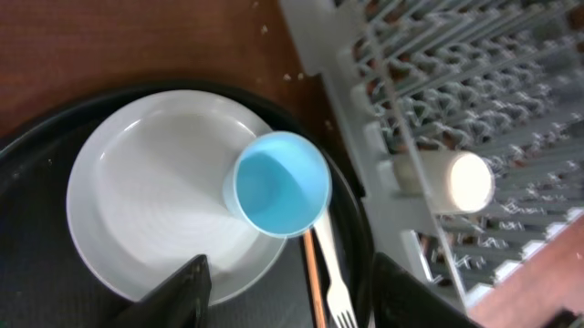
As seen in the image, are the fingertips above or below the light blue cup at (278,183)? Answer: Below.
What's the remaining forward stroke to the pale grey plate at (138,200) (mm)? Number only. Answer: 144
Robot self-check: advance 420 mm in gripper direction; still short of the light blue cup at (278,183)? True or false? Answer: False.
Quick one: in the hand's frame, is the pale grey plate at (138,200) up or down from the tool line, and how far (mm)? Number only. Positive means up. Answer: -68
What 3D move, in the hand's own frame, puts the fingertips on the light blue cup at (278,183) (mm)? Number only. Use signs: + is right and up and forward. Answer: -13, -73, 183
